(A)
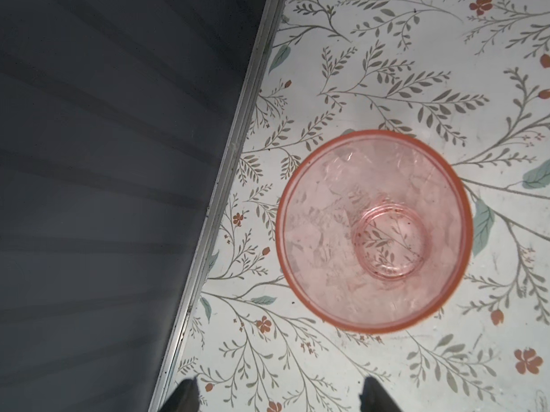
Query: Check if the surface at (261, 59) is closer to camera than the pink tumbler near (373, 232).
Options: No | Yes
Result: No
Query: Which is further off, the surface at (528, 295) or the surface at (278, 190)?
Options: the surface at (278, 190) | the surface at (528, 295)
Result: the surface at (278, 190)
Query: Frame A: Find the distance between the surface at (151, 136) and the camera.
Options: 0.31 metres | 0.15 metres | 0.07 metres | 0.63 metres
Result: 0.31 metres
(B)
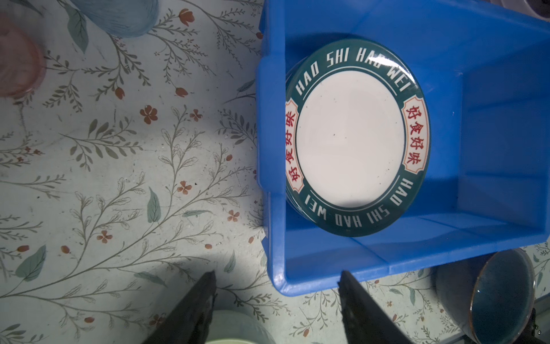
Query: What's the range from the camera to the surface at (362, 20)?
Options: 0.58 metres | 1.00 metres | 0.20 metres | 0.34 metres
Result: 0.20 metres
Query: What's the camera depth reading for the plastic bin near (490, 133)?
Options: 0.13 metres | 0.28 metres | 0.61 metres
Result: 0.28 metres
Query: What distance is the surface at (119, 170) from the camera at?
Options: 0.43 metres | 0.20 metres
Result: 0.20 metres
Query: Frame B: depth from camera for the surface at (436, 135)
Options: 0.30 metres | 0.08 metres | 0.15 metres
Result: 0.30 metres
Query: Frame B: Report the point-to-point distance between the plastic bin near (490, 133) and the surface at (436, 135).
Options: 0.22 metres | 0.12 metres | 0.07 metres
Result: 0.07 metres
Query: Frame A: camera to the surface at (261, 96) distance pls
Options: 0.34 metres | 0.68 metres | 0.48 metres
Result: 0.34 metres
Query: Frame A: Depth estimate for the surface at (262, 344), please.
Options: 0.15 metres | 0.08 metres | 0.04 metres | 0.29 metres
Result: 0.29 metres
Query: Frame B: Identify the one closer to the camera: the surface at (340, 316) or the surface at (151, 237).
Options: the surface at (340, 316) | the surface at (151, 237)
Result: the surface at (151, 237)
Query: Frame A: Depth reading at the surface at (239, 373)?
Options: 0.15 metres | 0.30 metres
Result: 0.30 metres
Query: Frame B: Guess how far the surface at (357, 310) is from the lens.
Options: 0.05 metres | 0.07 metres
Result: 0.07 metres
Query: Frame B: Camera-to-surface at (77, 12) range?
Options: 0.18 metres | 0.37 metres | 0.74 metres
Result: 0.18 metres
